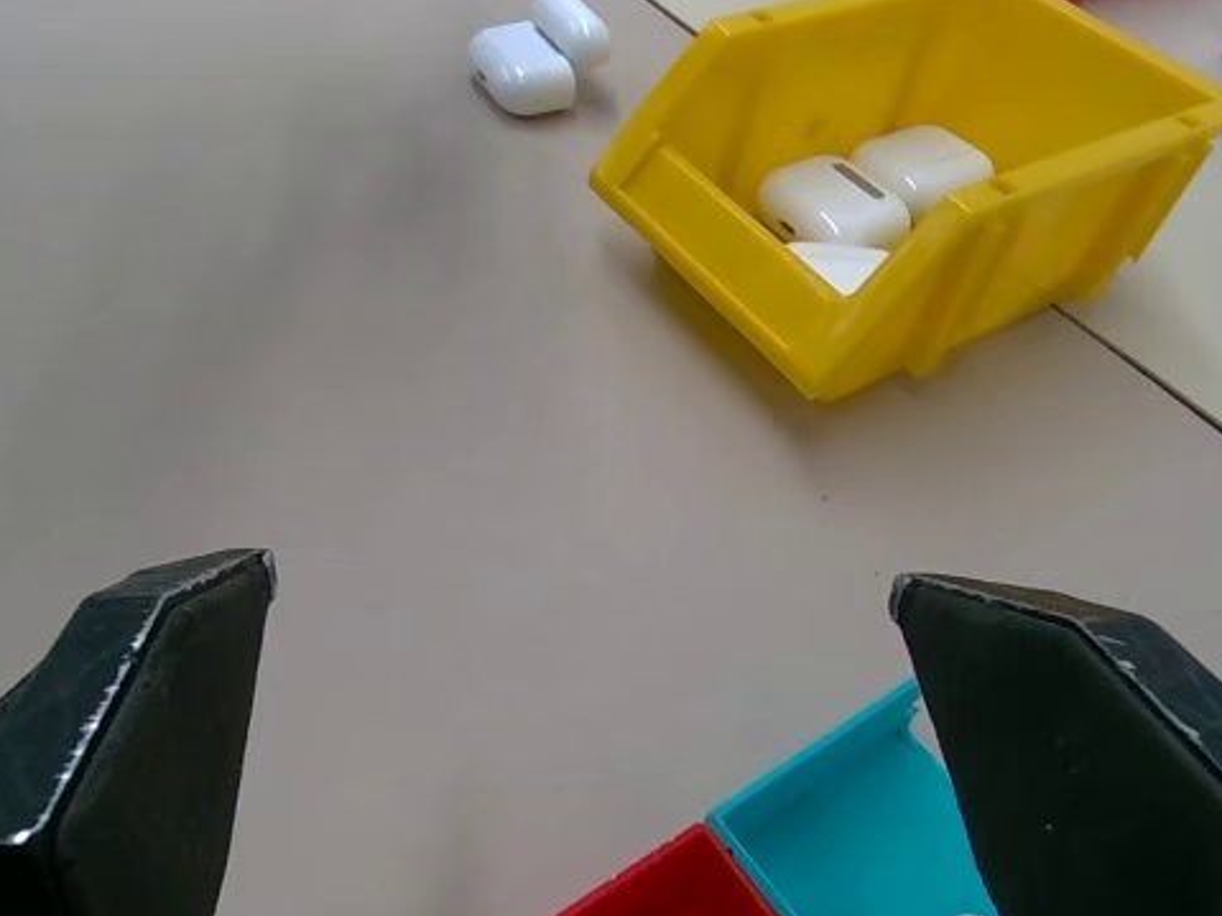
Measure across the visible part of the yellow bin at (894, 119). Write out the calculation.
Real span ≈ 14.2 cm
Edge pixels: (779, 7), (1080, 298)
Span in the image = √((1080 - 779)² + (298 - 7)²) = 419 px
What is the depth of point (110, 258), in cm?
31.9
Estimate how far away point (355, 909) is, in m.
0.200
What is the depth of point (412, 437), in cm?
28.4
